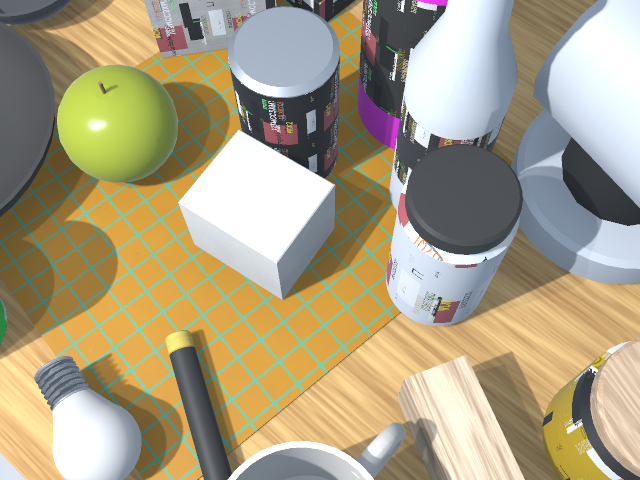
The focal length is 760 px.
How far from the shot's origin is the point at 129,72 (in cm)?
50.3

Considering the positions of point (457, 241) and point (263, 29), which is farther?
point (263, 29)

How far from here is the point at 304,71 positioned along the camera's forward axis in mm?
436

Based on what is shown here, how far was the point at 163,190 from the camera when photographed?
21.39 inches

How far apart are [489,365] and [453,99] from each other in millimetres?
184

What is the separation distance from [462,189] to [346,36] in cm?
25.0

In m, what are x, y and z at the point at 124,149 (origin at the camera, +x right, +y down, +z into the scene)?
(-0.126, -0.058, 0.491)

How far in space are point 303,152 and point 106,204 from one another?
152 millimetres

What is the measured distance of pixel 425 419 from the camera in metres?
0.425

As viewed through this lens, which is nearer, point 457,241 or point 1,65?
point 457,241

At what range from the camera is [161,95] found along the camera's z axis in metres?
0.508

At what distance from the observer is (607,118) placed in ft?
1.347

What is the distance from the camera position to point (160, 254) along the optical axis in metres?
0.523

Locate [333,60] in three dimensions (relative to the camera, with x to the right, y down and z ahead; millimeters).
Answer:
(8, -104, 441)

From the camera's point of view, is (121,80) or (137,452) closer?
(137,452)

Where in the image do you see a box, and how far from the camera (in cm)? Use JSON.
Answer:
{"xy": [260, 213], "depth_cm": 46.3}

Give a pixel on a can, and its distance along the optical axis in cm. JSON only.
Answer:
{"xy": [289, 84], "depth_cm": 43.2}

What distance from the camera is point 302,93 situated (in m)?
0.434

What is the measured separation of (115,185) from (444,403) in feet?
0.915
